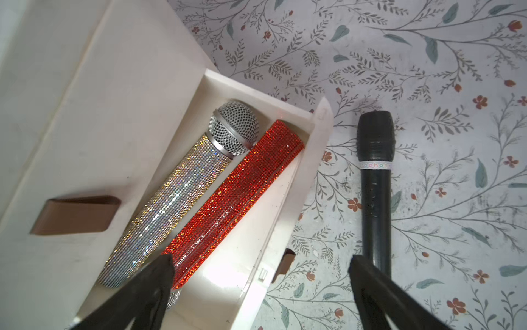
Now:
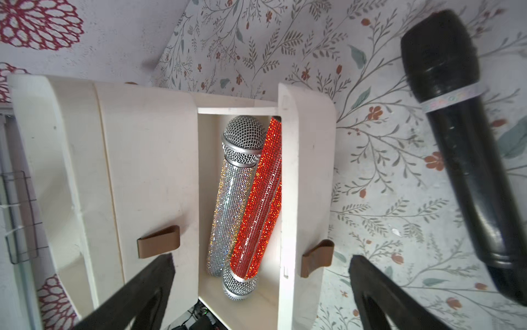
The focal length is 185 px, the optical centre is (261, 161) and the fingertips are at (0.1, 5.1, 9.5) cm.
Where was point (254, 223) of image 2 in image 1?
[220, 218]
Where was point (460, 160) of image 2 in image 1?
[375, 207]
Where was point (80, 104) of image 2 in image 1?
out of view
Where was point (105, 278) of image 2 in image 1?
out of view
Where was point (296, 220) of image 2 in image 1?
[291, 222]
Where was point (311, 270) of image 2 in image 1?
[276, 277]
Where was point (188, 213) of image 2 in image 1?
[135, 185]
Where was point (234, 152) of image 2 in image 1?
[227, 134]
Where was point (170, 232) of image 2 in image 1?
[106, 204]
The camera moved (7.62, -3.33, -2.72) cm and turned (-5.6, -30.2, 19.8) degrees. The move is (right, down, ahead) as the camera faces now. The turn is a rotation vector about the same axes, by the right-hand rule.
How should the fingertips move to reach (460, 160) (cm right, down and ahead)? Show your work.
Same point in image 1: (375, 207)
Lens distortion: small
Without the rotation = (375, 207) rotated by (5.6, 30.2, -19.8) degrees = (618, 117)
Parallax in x = 618 - 460 = 158 px
Pixels from centre = 618 - 261 = 357 px
Depth = (focal length · move right - pixels from centre · move ahead) / parallax = (185 · 7.62 - 357 · (-2.72)) / 158 = (1409.7 - (-971.04)) / 158 = 2380.74 / 158 = 15.1 cm
Right of the camera = (x - centre x) · depth / focal length = (460 - 261) · 15.1 / 185 = 16.2 cm
Down from the camera = (y - centre y) · depth / focal length = (160 - 161) · 15.1 / 185 = -0.1 cm
From the fingertips = (right, down, depth) - fingertips = (16.2, -0.1, 15.1) - (0.1, 5.1, 9.5) = (16.1, -5.2, 5.6) cm
Would the fingertips close on that exact spot? no
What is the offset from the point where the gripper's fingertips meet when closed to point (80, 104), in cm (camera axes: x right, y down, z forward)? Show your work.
Same point in image 1: out of view, so can't triangulate
Depth by eye ≈ 14.0 cm
Right of the camera ≈ -13.8 cm
Down from the camera ≈ -4.1 cm
From the fingertips = (right, down, depth) - fingertips = (-13.8, -4.1, 14.0) - (0.1, 5.1, 9.5) = (-13.9, -9.2, 4.5) cm
Would the fingertips close on that exact spot? no
